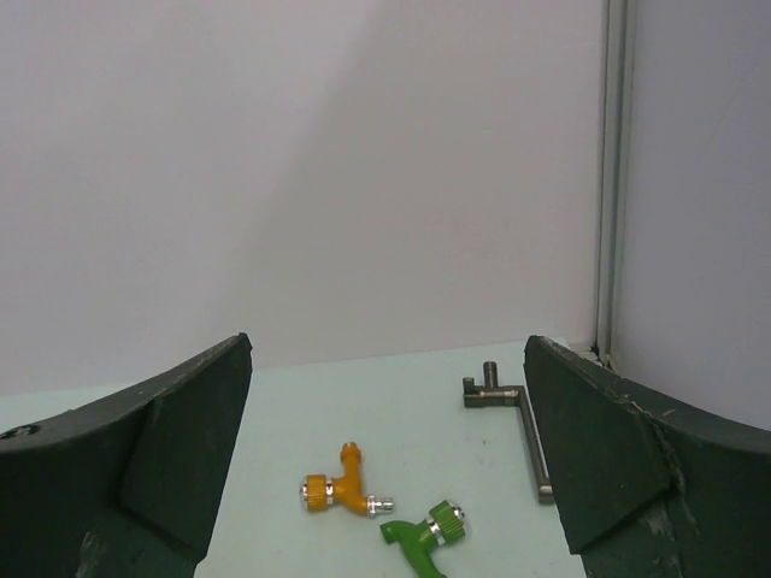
1. If the image were spun half a turn in its own plane, would the green faucet at [442, 526] lie to the left or right of the orange faucet at [319, 493]?
left
2. Would a person facing the camera see the orange faucet at [319, 493] to the left of the green faucet at [442, 526]?
no
